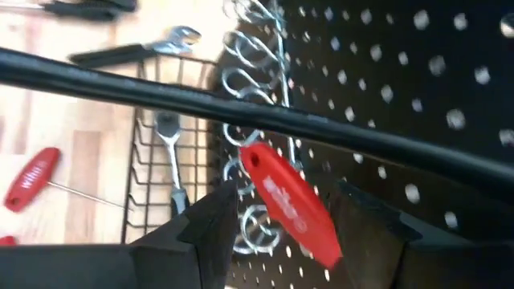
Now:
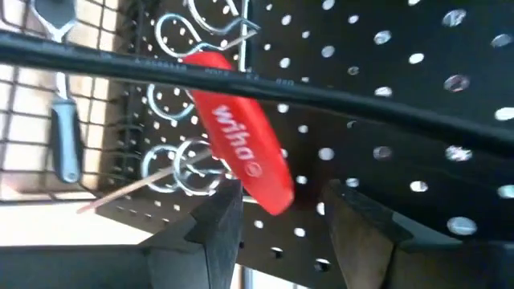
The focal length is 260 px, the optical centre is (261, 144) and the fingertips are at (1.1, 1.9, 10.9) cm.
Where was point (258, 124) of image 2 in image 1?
[297, 187]
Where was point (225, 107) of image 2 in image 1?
[270, 176]
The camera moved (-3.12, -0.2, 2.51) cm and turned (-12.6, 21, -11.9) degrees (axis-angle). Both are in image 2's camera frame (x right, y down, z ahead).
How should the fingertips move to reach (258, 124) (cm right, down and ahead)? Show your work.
Match in image 1: (297, 187)
Lens distortion: small
With the camera's turn undone = (297, 187) rotated by (12.6, -21, 11.9) degrees = (197, 126)
Shift in x = 197 - 258 = -61 px
Pixels from centre = 197 - 261 = -64 px
Depth = (focal length * move right - pixels from centre * move ahead) / shift = (260 * (-3.12) - (-64) * 2.51) / (-61) = (-811.2 - (-160.64)) / (-61) = -650.56 / (-61) = 10.7 cm
Right of the camera = (x - centre x) * depth / focal length = (258 - 261) * 10.7 / 260 = -0.1 cm
Down from the camera = (y - centre y) * depth / focal length = (124 - 144) * 10.7 / 260 = -0.8 cm
Offset = (right, down, depth) - fingertips = (-0.1, -0.8, 10.7) - (1.1, 1.9, 10.9) = (-1.2, -2.7, -0.2) cm
Is that point where the fingertips would close? no
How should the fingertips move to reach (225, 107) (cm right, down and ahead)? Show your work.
Match in image 1: (270, 176)
Lens distortion: small
With the camera's turn undone = (270, 176) rotated by (12.6, -21, 11.9) degrees = (171, 109)
Shift in x = 171 - 225 = -54 px
Pixels from centre = 171 - 261 = -90 px
Depth = (focal length * move right - pixels from centre * move ahead) / shift = (260 * (-3.12) - (-90) * 2.51) / (-54) = (-811.2 - (-225.9)) / (-54) = -585.3 / (-54) = 10.8 cm
Right of the camera = (x - centre x) * depth / focal length = (225 - 261) * 10.8 / 260 = -1.5 cm
Down from the camera = (y - centre y) * depth / focal length = (107 - 144) * 10.8 / 260 = -1.5 cm
Offset = (right, down, depth) - fingertips = (-1.5, -1.5, 10.8) - (1.1, 1.9, 10.9) = (-2.6, -3.4, -0.1) cm
Is that point where the fingertips would close? no
